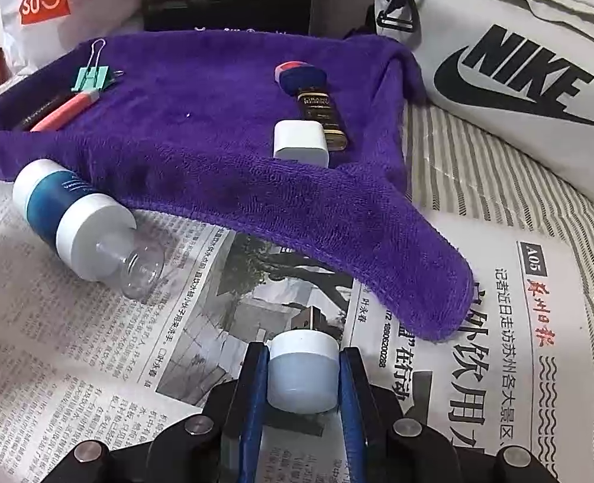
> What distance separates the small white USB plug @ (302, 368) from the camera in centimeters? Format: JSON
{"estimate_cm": 10.4}
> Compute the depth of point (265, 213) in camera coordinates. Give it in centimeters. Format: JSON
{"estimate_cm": 15.7}
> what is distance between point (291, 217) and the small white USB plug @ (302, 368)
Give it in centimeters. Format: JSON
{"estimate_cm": 6.9}
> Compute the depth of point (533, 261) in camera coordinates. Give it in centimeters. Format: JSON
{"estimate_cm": 15.3}
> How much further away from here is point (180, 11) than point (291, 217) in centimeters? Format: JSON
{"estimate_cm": 19.8}
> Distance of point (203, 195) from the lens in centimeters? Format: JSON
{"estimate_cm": 15.9}
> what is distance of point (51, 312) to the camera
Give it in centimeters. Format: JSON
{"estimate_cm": 13.2}
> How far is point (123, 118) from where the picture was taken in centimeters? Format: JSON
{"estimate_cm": 24.0}
